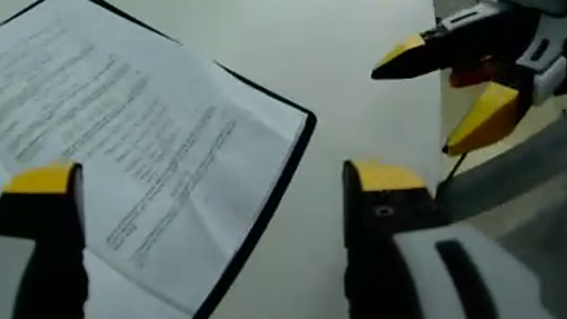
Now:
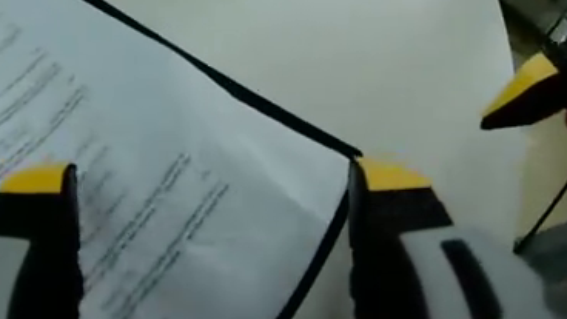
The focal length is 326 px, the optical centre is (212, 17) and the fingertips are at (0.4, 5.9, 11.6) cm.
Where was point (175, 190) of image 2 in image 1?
[208, 125]
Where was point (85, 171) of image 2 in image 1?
[154, 120]
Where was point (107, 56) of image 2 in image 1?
[158, 57]
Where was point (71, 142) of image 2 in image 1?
[143, 106]
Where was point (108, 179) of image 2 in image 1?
[168, 123]
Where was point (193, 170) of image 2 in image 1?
[217, 114]
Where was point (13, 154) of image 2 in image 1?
[105, 116]
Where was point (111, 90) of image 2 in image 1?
[166, 76]
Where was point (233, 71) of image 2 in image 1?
[235, 66]
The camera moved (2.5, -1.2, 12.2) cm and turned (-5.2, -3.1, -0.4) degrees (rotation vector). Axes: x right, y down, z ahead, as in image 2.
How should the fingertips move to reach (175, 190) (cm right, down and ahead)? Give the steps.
Match in image 1: (208, 125)
Lens distortion: too large to triangulate
Depth: about 12.3 cm
Right of the camera: about -1.6 cm
Down from the camera: about 7.3 cm
From the fingertips = (right, down, depth) - fingertips = (-1.6, 7.3, 12.3) - (0.4, 5.9, 11.6) = (-2.0, 1.4, 0.7) cm
Would closing now pinch that exact spot? maybe
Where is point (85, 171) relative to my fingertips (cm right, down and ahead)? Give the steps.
Match in image 1: (154, 120)
Lens distortion: too large to triangulate
Depth: about 12.5 cm
Right of the camera: about -5.6 cm
Down from the camera: about 6.9 cm
From the fingertips = (right, down, depth) - fingertips = (-5.6, 6.9, 12.5) - (0.4, 5.9, 11.6) = (-6.0, 1.0, 0.9) cm
Would closing now pinch that exact spot? no
